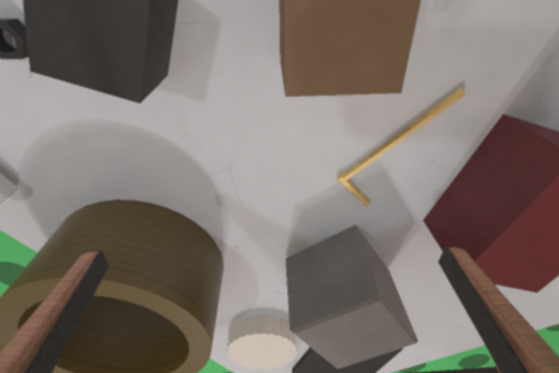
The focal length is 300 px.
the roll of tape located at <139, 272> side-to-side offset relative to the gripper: 0.05 m to the left
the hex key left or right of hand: right
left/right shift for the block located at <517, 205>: 0.09 m to the right
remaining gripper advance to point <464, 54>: 0.06 m
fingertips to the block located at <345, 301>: 0.07 m
